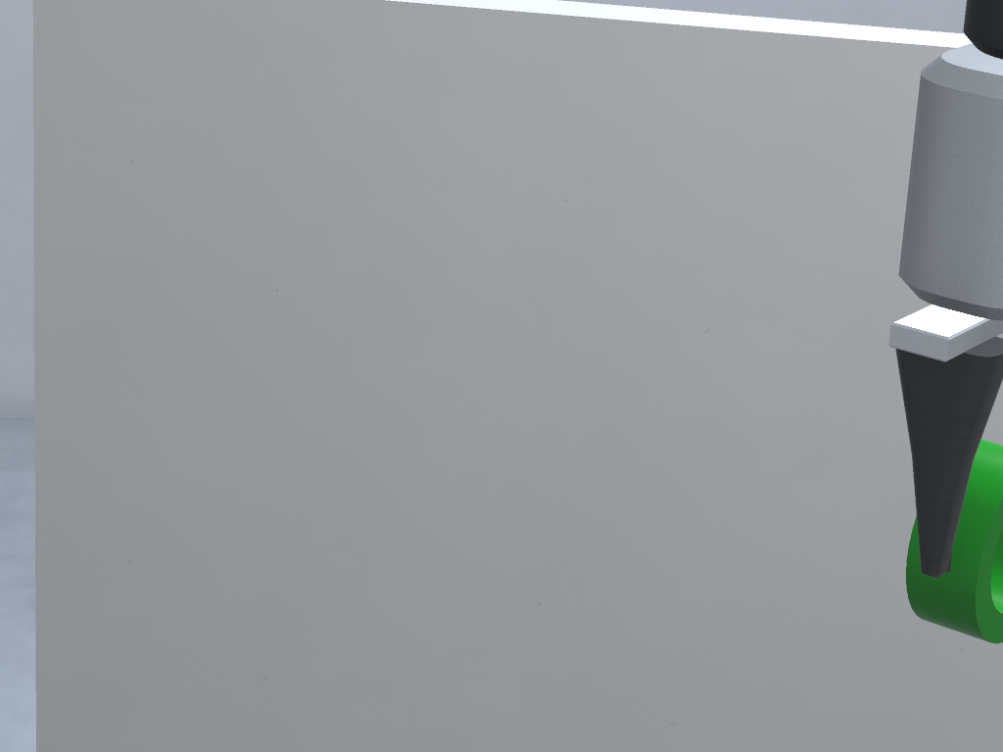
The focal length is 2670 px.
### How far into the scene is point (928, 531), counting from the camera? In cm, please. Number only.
63.2

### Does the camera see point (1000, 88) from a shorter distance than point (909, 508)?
yes

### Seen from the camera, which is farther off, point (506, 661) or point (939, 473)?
point (506, 661)

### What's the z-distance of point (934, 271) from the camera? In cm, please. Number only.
61.1

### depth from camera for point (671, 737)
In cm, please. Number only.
84.8

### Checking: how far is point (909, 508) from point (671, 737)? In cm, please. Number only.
10.9

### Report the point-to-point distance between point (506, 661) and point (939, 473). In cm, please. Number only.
25.5

